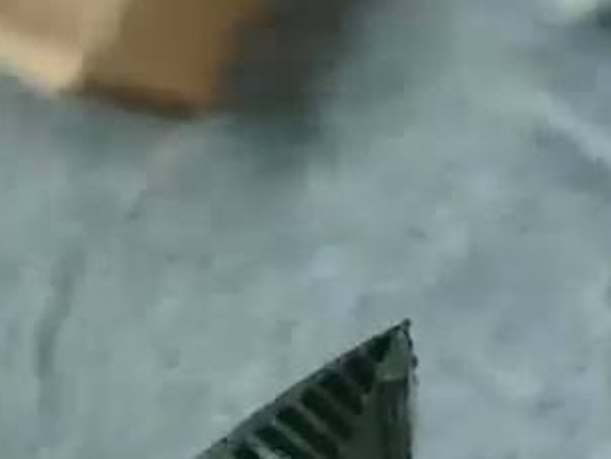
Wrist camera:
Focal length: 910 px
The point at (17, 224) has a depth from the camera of 22.9 centimeters.
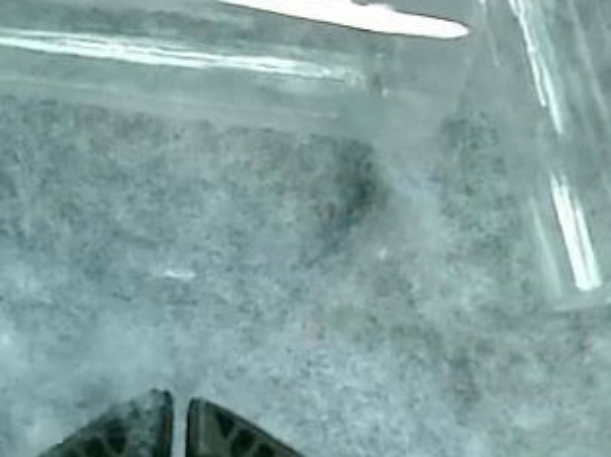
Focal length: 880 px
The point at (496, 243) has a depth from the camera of 17.0 centimeters.
